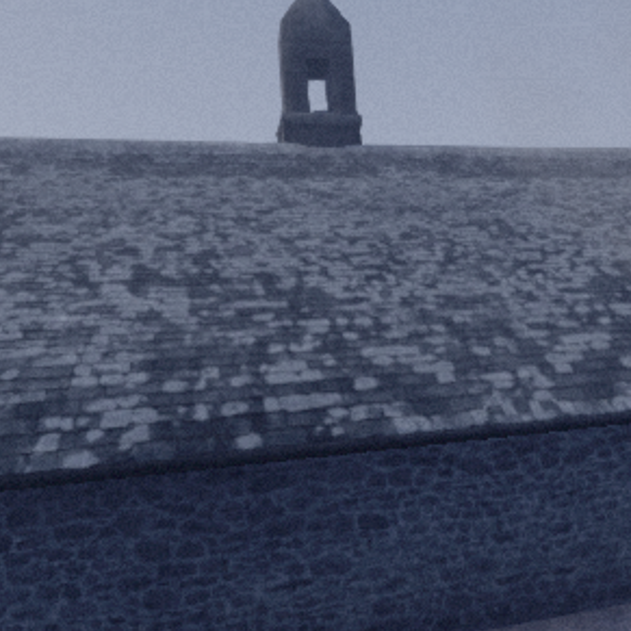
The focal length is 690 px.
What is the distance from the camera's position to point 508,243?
13.8 meters

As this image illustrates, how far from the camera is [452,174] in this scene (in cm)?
1633

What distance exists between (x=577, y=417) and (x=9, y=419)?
25.4ft

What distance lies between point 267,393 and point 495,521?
3777 mm

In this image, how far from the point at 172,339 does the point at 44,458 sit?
100 inches

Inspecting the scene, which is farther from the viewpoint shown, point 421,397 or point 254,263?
point 254,263

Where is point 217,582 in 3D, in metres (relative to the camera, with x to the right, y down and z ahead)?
(-1.18, 3.46, 9.38)

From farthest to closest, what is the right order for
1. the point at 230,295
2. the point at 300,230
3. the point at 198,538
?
1. the point at 300,230
2. the point at 230,295
3. the point at 198,538

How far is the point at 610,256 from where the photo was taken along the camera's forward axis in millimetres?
13413

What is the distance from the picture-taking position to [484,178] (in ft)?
53.1

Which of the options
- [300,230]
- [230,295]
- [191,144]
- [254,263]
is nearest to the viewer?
[230,295]

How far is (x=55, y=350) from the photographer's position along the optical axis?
1085 centimetres

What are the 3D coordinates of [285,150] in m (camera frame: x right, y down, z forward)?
(-0.56, -3.79, 16.38)

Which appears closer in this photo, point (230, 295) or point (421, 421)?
point (421, 421)

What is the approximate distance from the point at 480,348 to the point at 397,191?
5.57m

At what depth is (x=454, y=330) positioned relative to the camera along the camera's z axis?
11450 mm

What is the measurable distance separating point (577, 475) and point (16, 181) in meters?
11.9

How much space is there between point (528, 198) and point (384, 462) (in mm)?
8444

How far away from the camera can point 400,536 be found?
9628mm

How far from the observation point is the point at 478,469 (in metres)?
9.80

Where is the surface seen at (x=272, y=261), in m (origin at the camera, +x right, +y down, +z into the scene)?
(-0.68, -0.99, 12.95)

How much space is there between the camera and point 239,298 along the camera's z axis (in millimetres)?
11985

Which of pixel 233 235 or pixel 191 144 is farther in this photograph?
pixel 191 144
